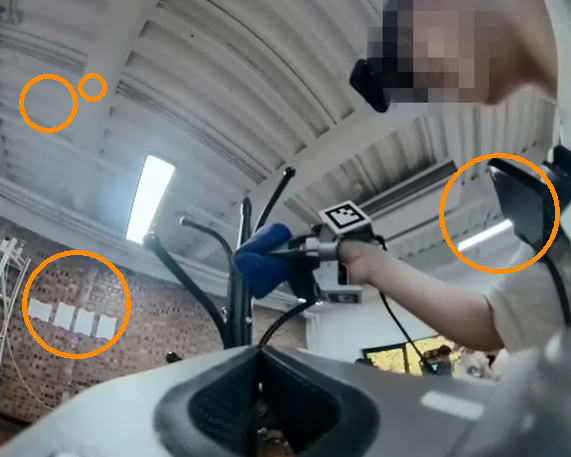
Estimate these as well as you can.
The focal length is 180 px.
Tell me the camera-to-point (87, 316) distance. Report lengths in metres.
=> 1.14 metres.
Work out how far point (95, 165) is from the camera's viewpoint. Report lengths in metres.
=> 1.18 metres.
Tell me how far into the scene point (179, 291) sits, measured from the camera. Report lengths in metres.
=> 2.20 metres.
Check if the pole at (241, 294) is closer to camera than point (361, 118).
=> Yes.
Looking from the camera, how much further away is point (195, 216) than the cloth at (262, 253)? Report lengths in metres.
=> 1.73 metres.
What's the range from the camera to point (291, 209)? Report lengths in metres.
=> 2.08 metres.
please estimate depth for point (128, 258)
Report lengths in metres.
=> 1.81 metres.
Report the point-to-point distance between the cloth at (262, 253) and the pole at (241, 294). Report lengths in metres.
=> 0.08 metres.
